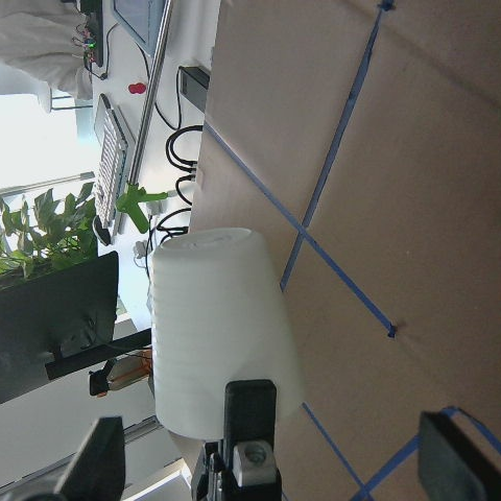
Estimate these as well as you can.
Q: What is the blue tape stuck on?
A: The brown surface
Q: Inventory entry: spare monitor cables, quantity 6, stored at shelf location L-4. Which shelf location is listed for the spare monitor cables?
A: The spare monitor cables are listed at shelf location L-4.
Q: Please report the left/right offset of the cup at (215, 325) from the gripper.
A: 0.020 m to the left
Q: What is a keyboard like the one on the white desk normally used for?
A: Typing on a computer
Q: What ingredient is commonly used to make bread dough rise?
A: Yeast
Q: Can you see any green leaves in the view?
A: Yes, there are green leaves in view.
